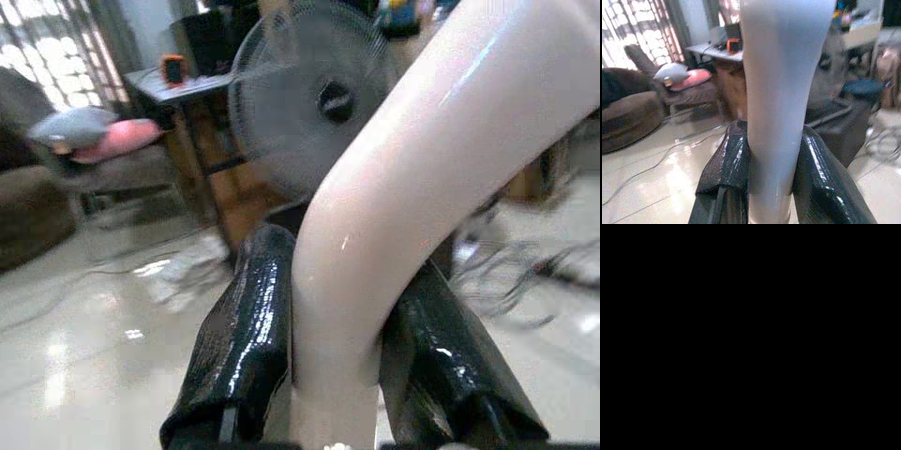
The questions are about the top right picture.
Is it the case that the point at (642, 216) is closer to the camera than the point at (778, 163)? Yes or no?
No.
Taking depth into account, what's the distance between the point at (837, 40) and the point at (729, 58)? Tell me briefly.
Estimated: 0.553 meters.
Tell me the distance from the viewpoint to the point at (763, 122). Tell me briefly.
Maybe 0.063 meters.
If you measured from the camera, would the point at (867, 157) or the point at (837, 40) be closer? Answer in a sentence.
The point at (837, 40) sits closer.
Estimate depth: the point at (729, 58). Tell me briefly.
Looks like 1.032 meters.
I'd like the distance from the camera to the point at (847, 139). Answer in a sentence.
I'd say 0.929 meters.
